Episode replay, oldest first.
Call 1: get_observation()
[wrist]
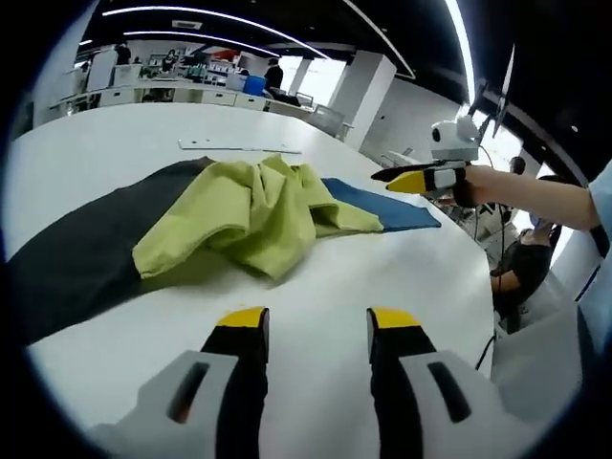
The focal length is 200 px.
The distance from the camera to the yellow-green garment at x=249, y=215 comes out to 5.6 in.
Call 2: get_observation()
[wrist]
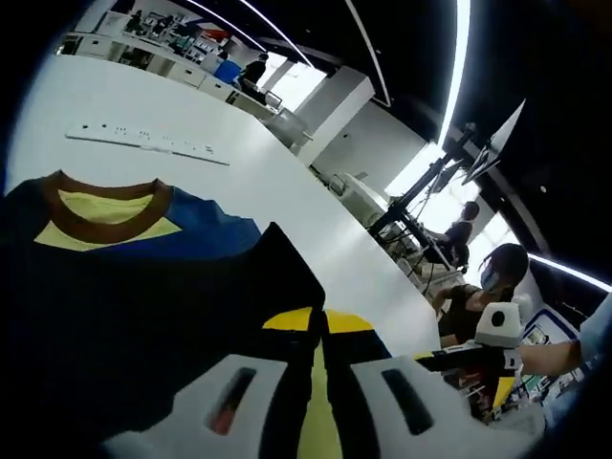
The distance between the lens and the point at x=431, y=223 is 157.2 in.
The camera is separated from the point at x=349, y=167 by 187.5 in.
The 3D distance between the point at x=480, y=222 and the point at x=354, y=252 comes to 197.8 in.
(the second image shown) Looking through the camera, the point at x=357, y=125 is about 181.8 in away.
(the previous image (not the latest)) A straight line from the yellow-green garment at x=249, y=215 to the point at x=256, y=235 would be 1.1 in long.
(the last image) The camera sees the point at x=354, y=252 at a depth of 16.4 in.
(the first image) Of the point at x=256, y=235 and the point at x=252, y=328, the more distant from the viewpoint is the point at x=256, y=235.
